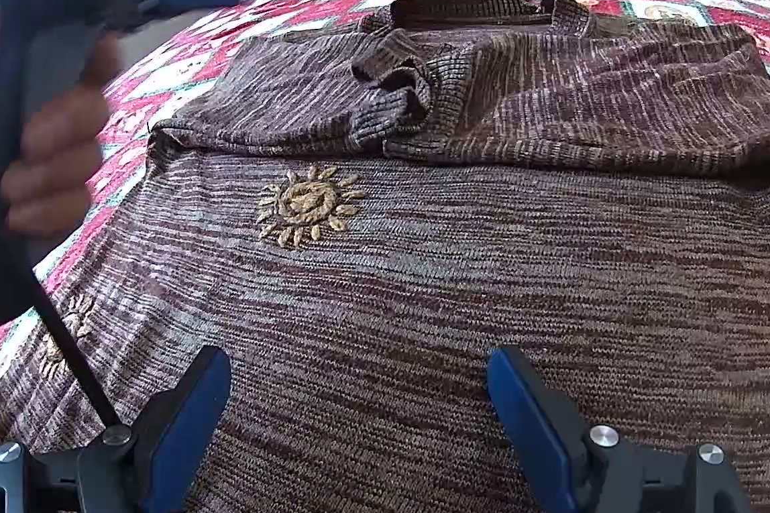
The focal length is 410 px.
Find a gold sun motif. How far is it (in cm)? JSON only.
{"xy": [309, 205], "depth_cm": 19.0}
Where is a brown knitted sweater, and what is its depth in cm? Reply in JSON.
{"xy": [487, 263], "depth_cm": 13.5}
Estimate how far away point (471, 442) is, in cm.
9.5
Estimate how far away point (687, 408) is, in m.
0.074
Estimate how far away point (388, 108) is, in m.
0.204
